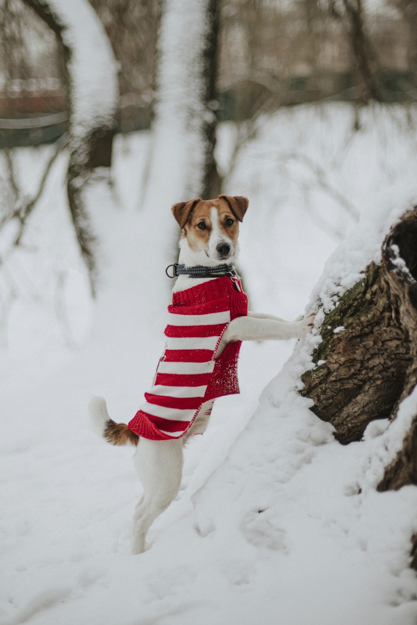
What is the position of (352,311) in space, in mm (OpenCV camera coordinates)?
(655, -5, 2141)

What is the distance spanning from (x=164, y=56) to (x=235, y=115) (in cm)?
508

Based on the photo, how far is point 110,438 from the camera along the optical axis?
266cm

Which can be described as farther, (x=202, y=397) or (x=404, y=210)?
(x=202, y=397)

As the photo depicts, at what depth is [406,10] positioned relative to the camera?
242 inches

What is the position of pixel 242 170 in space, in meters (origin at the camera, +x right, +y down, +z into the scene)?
(0.65, -2.72, 8.70)

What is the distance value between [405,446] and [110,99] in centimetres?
445

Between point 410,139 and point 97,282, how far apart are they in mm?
5248

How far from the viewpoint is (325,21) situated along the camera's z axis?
634 cm

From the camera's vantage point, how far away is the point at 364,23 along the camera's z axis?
19.3 ft

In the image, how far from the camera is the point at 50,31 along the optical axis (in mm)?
6240

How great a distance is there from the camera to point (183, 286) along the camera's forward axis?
2.66 meters

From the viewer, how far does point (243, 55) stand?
8.35m

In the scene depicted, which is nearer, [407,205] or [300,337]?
[407,205]

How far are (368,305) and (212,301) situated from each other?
31.5 inches

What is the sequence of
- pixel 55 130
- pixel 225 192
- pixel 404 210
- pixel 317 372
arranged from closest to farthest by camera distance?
1. pixel 404 210
2. pixel 317 372
3. pixel 225 192
4. pixel 55 130

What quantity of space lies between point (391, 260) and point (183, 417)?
1278 mm

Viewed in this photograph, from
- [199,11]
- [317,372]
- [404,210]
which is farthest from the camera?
[199,11]

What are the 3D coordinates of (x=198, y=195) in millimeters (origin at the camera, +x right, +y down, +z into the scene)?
(-102, -1192, 4596)

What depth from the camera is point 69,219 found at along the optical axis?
8522mm

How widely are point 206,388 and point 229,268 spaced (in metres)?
0.71

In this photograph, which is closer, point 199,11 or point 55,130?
point 199,11

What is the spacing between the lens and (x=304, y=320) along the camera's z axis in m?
2.45
